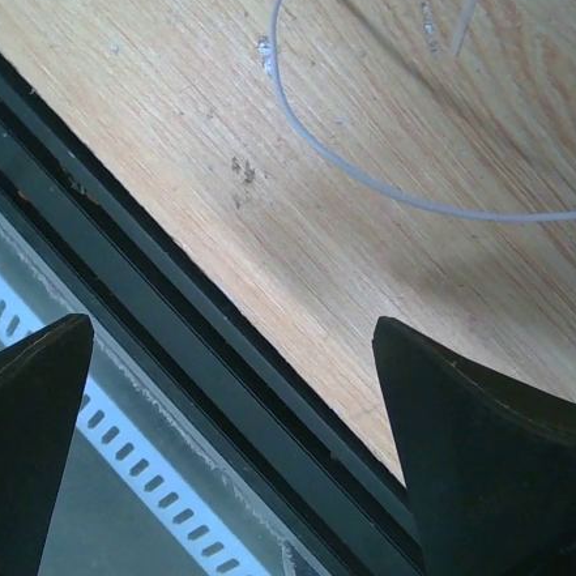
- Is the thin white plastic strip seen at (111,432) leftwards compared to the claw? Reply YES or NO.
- YES.
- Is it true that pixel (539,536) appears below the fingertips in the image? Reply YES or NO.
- YES.
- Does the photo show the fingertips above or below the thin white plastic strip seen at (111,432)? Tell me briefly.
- The fingertips appear above the thin white plastic strip seen at (111,432) in the photo.
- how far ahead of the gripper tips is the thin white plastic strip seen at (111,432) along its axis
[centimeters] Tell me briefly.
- 2.1 centimeters in the pointing direction.
